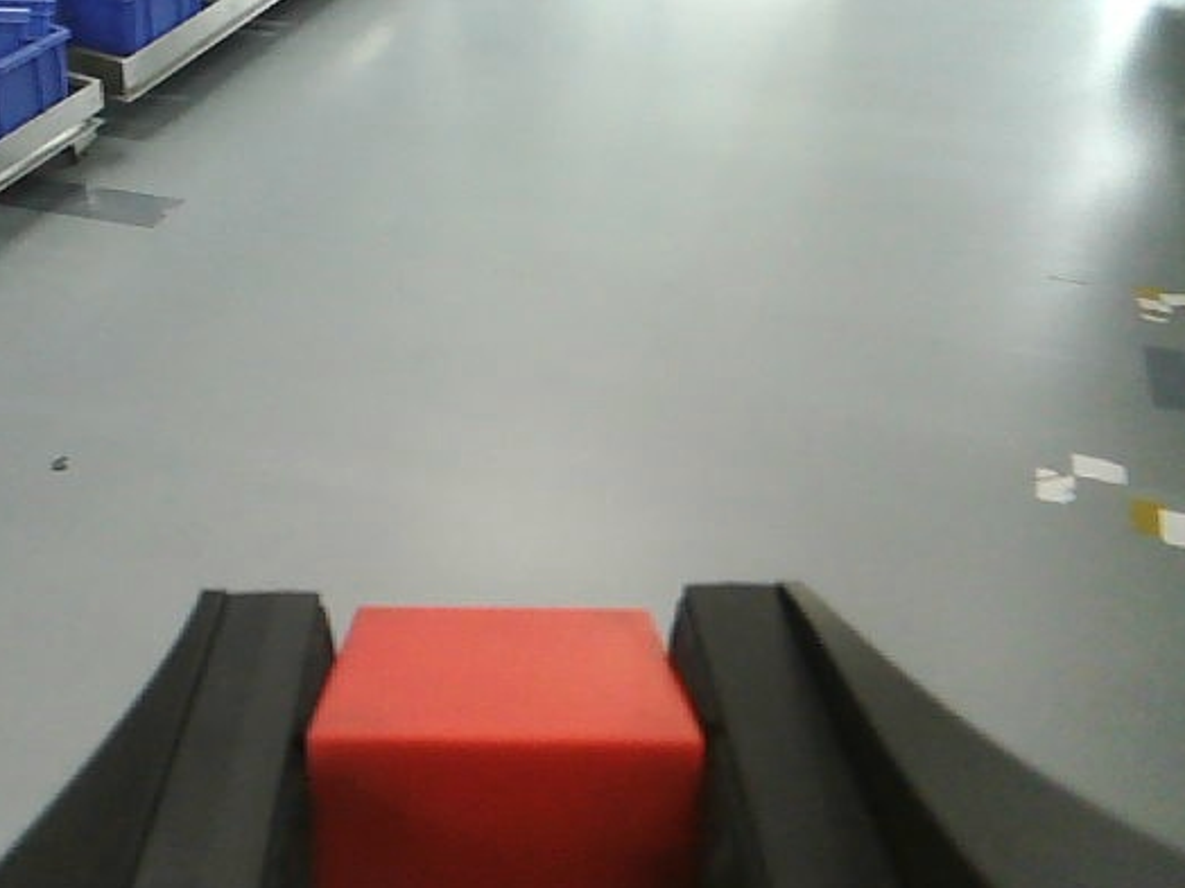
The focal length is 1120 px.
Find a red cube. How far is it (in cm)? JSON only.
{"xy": [505, 791], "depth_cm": 9.7}
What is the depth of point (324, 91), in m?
2.867
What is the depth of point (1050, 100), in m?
3.016
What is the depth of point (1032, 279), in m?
2.077
